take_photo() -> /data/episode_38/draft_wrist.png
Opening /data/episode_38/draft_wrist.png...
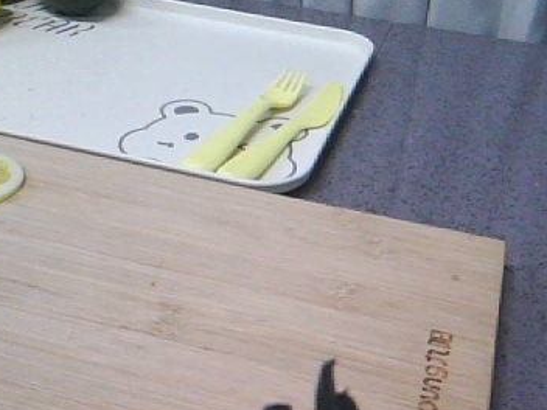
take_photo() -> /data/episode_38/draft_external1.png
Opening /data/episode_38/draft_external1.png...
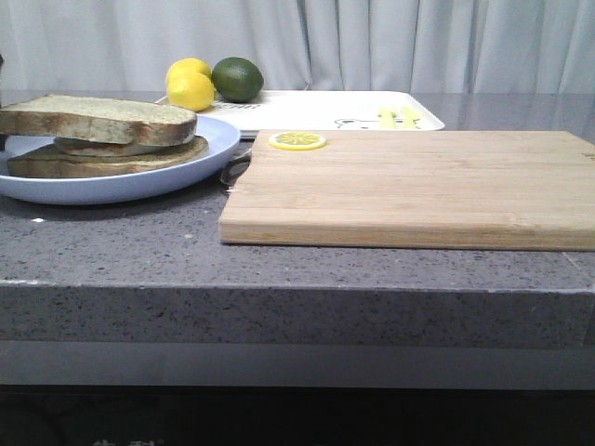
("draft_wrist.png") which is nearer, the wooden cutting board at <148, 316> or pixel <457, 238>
wooden cutting board at <148, 316>

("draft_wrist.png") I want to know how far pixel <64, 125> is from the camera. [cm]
51.3

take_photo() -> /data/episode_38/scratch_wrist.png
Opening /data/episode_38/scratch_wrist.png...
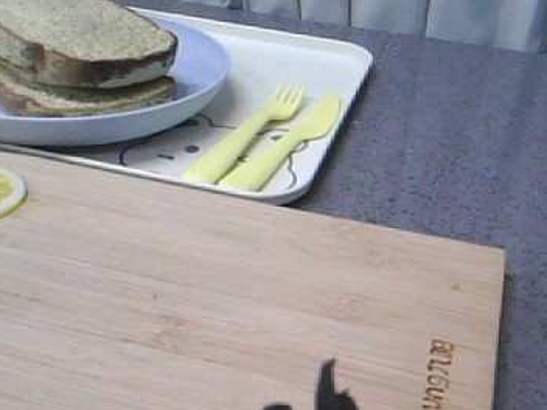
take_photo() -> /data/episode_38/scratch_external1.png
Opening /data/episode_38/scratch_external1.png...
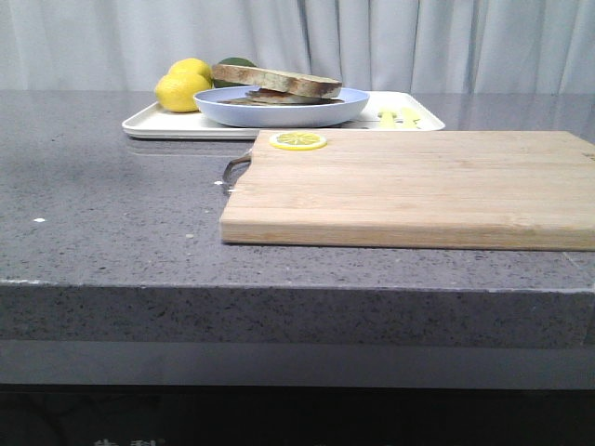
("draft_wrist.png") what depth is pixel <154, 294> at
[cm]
35.2

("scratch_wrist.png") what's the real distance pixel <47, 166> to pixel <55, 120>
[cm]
2.9

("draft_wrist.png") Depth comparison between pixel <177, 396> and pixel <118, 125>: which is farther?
pixel <118, 125>

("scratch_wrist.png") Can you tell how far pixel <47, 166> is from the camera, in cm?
45.5

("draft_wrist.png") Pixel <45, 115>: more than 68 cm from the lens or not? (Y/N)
N

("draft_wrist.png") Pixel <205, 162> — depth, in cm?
46.6

